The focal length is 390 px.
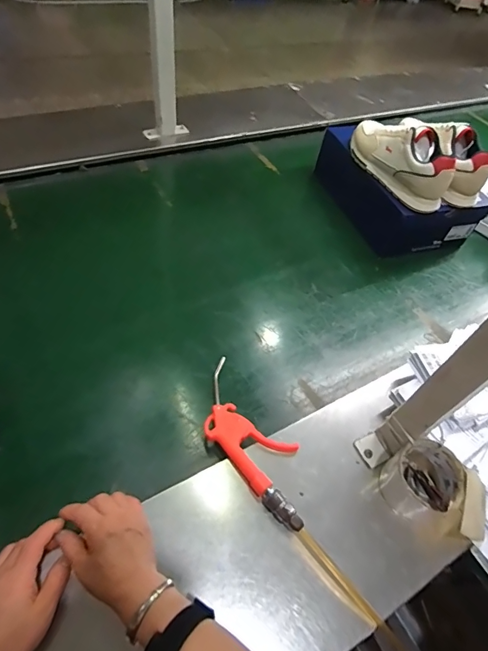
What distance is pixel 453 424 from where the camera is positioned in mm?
561

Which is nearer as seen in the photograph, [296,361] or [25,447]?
[25,447]

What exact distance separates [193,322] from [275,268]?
0.208m

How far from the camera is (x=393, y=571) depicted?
47.5cm

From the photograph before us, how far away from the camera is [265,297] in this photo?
2.404ft

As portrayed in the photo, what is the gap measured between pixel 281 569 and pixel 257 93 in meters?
1.195

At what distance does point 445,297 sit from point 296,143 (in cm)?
60.9

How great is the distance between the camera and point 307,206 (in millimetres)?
949

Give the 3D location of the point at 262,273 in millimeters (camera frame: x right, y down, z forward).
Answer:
(37, -102, 765)

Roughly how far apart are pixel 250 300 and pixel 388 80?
1.165 m

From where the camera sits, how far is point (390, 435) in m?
0.541

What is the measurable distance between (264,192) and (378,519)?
73.3 centimetres

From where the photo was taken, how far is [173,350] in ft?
2.145

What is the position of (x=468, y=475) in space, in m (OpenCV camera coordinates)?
(0.271, 0.180, 0.483)

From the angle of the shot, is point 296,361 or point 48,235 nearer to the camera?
point 296,361

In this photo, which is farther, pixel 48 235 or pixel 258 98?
pixel 258 98

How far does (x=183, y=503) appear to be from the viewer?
0.493 m

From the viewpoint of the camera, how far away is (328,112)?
116.7 cm

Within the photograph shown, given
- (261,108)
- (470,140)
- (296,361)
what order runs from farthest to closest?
(261,108) > (470,140) > (296,361)

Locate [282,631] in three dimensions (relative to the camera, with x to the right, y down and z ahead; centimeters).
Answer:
(4.1, 32.3, 43.1)

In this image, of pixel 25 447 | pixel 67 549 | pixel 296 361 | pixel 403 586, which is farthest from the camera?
pixel 296 361

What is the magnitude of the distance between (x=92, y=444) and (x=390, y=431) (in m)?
0.409

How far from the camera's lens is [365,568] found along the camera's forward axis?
1.558 ft
